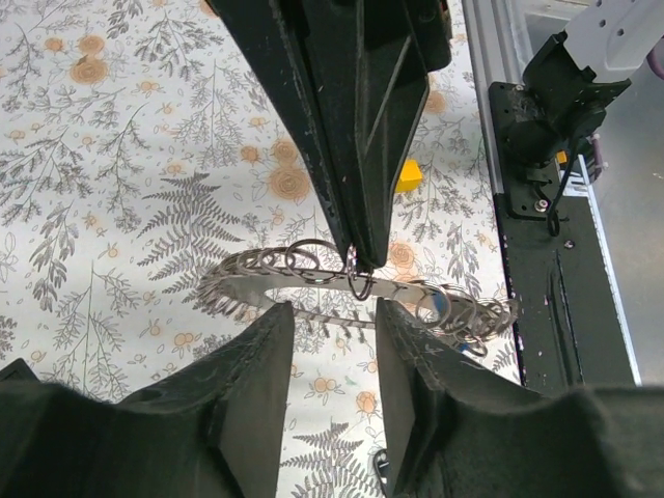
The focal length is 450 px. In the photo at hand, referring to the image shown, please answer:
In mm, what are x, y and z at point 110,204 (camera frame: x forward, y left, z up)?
(445, 220, 44)

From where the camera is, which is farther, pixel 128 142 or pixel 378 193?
pixel 128 142

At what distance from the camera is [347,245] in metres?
0.142

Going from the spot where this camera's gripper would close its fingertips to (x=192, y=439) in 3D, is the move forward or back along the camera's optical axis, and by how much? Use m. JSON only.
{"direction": "back", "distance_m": 0.099}

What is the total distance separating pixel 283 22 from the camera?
12.1 cm

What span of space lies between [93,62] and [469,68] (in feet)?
1.537

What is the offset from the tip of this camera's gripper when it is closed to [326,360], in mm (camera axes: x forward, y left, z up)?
(264, 5, -83)

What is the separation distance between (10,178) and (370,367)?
0.397m

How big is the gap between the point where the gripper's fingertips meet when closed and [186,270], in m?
0.313

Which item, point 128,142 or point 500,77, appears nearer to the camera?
point 128,142

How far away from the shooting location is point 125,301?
40.8 cm

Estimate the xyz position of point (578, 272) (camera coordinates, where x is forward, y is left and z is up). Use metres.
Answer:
(0.487, -0.273, -0.026)

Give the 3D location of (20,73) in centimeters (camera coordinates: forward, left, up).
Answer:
(49.3, 34.3, 19.3)

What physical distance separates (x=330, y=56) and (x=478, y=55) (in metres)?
0.574

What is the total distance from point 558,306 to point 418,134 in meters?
0.252

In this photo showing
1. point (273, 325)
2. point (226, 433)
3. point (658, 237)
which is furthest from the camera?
point (658, 237)

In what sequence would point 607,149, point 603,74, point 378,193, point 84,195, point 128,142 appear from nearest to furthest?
point 378,193 < point 603,74 < point 84,195 < point 128,142 < point 607,149

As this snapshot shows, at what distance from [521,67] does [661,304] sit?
354 millimetres

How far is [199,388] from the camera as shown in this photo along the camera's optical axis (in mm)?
74

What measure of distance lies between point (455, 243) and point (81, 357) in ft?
1.241

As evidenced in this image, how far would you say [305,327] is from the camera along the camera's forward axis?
422mm

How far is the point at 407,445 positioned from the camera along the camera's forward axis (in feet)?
0.250

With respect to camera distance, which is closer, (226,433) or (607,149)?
(226,433)

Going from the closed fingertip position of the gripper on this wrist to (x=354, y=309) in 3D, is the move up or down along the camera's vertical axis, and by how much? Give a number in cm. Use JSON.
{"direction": "down", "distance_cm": 3.9}

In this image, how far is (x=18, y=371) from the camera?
0.353 m

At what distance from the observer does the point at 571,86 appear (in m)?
0.418

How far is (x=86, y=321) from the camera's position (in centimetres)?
39.7
